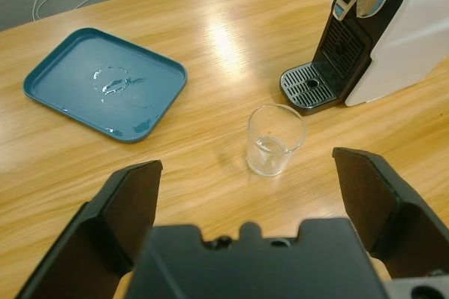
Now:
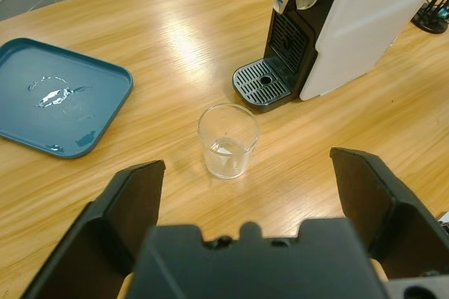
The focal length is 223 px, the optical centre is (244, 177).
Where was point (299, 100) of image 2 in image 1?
[344, 105]
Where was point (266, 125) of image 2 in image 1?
[309, 127]
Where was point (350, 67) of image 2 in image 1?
[400, 77]
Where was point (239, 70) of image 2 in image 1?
[287, 73]
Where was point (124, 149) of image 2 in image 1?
[174, 138]
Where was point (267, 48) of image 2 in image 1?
[318, 52]
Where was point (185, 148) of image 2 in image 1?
[229, 143]
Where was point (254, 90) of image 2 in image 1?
[300, 92]
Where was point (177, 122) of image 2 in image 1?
[223, 117]
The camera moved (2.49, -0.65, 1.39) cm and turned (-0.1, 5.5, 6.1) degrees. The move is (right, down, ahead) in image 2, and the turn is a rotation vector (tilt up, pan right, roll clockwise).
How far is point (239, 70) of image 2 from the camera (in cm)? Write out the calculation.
Match in image 1: (287, 73)
Lens distortion: small
Corrected for the turn = (287, 73) rotated by (0.1, -5.5, -6.1) degrees = (254, 71)
Parallax in x = 254 - 239 = 15 px
Pixels from centre = 254 - 244 = 10 px
Depth = (focal length × move right - pixels from centre × move ahead) / parallax = (223 × 2.49 - 10 × 1.39) / 15 = (555.27 - 13.9) / 15 = 541.37 / 15 = 36.1 cm
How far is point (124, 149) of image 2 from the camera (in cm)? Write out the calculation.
Match in image 1: (174, 138)
Lens distortion: small
Corrected for the turn = (174, 138) rotated by (0.1, -5.5, -6.1) degrees = (146, 145)
Parallax in x = 146 - 124 = 22 px
Pixels from centre = 146 - 244 = -98 px
Depth = (focal length × move right - pixels from centre × move ahead) / parallax = (223 × 2.49 - (-98) × 1.39) / 22 = (555.27 - (-136.22)) / 22 = 691.49 / 22 = 31.4 cm
